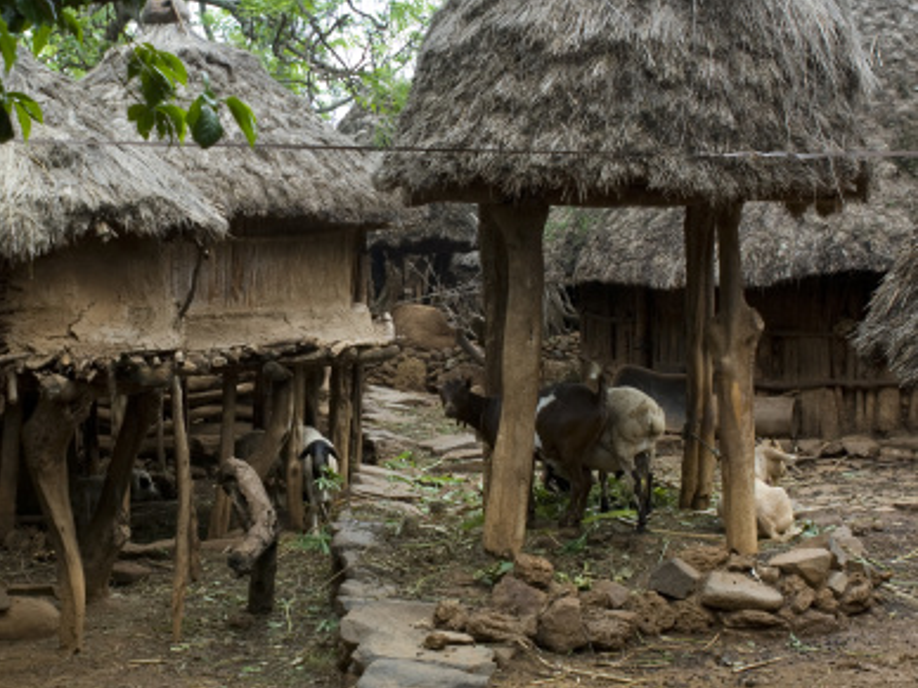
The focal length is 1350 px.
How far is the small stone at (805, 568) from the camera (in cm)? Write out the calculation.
Edge pixels: (767, 563), (834, 563)
True size ≈ 36.8 cm
Apparent size = 834 - 767 = 67 px
Distance = focal length * true size / apparent size = 1350 * 36.8 / 67 = 741.5 cm
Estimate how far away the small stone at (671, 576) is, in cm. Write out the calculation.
Edge pixels: (648, 579), (701, 579)
True size ≈ 29.0 cm
Apparent size = 701 - 648 = 53 px
Distance = focal length * true size / apparent size = 1350 * 29.0 / 53 = 738.7 cm
